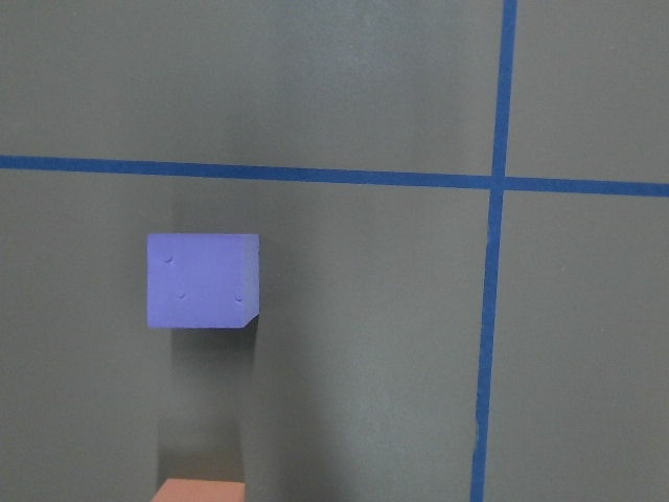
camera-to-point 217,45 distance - 36 cm
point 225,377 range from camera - 37 cm
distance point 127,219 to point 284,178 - 13 cm
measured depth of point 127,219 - 37 cm
